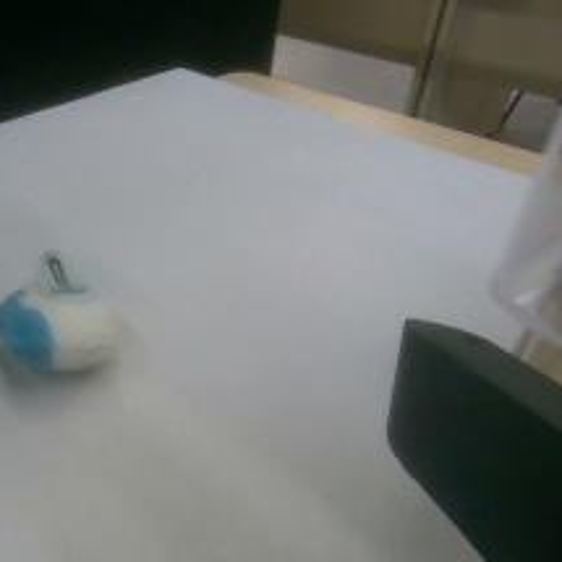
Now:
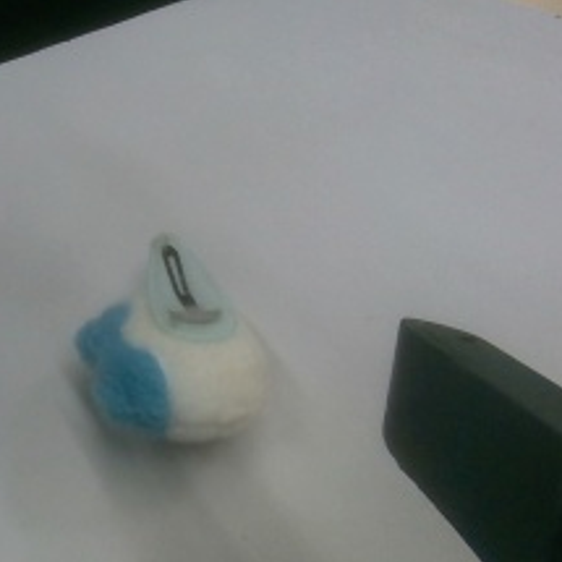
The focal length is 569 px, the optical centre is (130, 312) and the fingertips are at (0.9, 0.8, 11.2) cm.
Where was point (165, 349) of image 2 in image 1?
[48, 307]
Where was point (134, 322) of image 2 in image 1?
[28, 296]
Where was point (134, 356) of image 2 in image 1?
[28, 313]
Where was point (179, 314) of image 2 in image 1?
[57, 290]
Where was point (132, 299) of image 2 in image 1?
[27, 287]
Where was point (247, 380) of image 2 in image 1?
[103, 324]
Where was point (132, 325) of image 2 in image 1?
[26, 298]
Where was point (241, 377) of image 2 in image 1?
[99, 323]
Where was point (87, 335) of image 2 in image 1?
out of view
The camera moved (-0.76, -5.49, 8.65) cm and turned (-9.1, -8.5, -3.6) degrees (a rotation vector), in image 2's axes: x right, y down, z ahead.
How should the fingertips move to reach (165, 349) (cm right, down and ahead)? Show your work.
Match in image 1: (48, 307)
Lens distortion: small
Without the rotation = (48, 307) rotated by (9.1, 8.5, 3.6) degrees = (136, 214)
Shift in y = 214 - 349 = -135 px
Pixels from centre = 214 - 312 = -98 px
Depth = (focal length · move down - pixels from centre · move ahead) / shift = (569 · (-5.49) - (-98) · 8.65) / (-135) = (-3123.81 - (-847.7)) / (-135) = -2276.11 / (-135) = 16.9 cm
Right of the camera = (x - centre x) · depth / focal length = (165 - 130) · 16.9 / 569 = 1.0 cm
Down from the camera = (y - centre y) · depth / focal length = (349 - 312) · 16.9 / 569 = 1.1 cm
Offset = (right, down, depth) - fingertips = (1.0, 1.1, 16.9) - (0.9, 0.8, 11.2) = (0.1, 0.3, 5.7) cm
Between the fingers? no
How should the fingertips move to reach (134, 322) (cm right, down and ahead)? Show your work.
Match in image 1: (28, 296)
Lens distortion: small
Without the rotation = (28, 296) rotated by (9.1, 8.5, 3.6) degrees = (117, 201)
Shift in y = 201 - 322 = -121 px
Pixels from centre = 201 - 312 = -111 px
Depth = (focal length · move down - pixels from centre · move ahead) / shift = (569 · (-5.49) - (-111) · 8.65) / (-121) = (-3123.81 - (-960.15)) / (-121) = -2163.66 / (-121) = 17.9 cm
Right of the camera = (x - centre x) · depth / focal length = (134 - 130) · 17.9 / 569 = 0.1 cm
Down from the camera = (y - centre y) · depth / focal length = (322 - 312) · 17.9 / 569 = 0.3 cm
Offset = (right, down, depth) - fingertips = (0.1, 0.3, 17.9) - (0.9, 0.8, 11.2) = (-0.8, -0.5, 6.7) cm
Between the fingers? no
